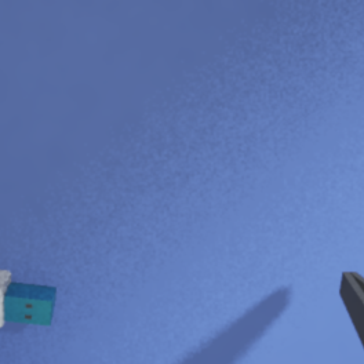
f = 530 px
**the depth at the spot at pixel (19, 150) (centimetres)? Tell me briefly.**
12.1 cm or so.

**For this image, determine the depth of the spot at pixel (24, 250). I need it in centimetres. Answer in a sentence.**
I'd say 13.3 cm.

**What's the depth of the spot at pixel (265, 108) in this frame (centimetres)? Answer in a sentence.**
It's roughly 12.0 cm from the lens.

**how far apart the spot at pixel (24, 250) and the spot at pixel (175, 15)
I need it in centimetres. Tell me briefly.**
Close to 6.8 cm.

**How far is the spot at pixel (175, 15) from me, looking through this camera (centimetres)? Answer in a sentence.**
The spot at pixel (175, 15) sits about 10.9 cm away.

